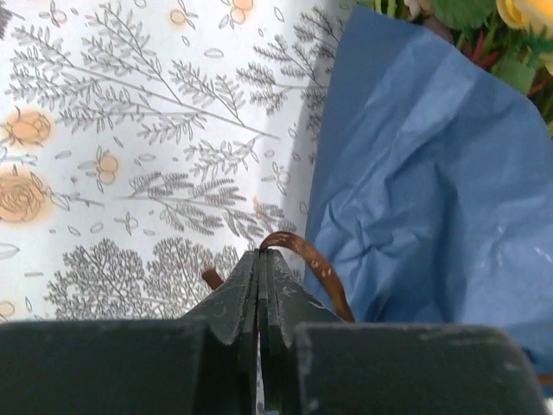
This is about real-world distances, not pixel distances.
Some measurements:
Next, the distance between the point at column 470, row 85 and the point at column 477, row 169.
4.0 cm
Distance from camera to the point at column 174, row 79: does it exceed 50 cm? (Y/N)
N
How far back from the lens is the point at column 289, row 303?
8.8 cm
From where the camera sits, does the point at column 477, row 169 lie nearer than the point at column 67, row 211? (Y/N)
Y
